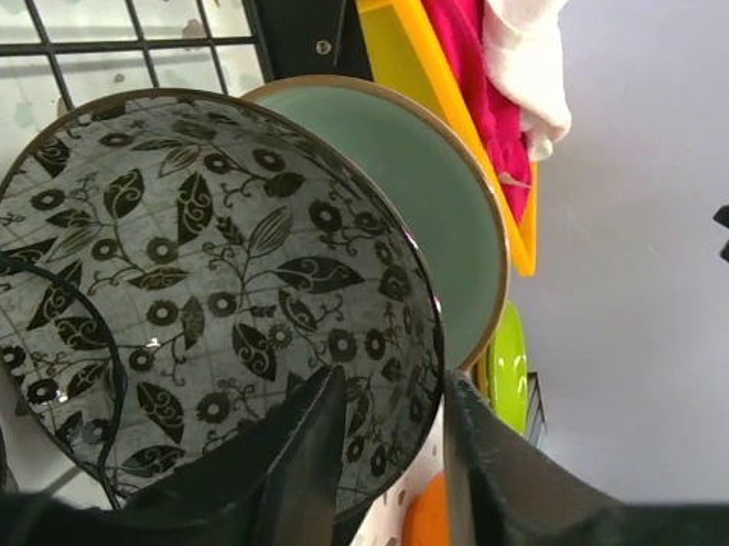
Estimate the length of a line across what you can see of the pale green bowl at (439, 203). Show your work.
Actual size: about 9.6 cm
Edges: (319, 75), (500, 314)
Size in pixels = sqrt((500 - 319)^2 + (314 - 75)^2) = 300 px
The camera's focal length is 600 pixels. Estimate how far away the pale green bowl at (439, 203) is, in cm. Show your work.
Distance from the camera = focal length * actual size / size in pixels = 600 * 9.6 / 300 = 19.2 cm
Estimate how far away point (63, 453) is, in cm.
17.7
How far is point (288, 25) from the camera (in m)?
0.24
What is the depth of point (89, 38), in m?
0.20
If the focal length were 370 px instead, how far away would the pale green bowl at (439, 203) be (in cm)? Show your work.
Distance from the camera = focal length * actual size / size in pixels = 370 * 9.6 / 300 = 11.8 cm
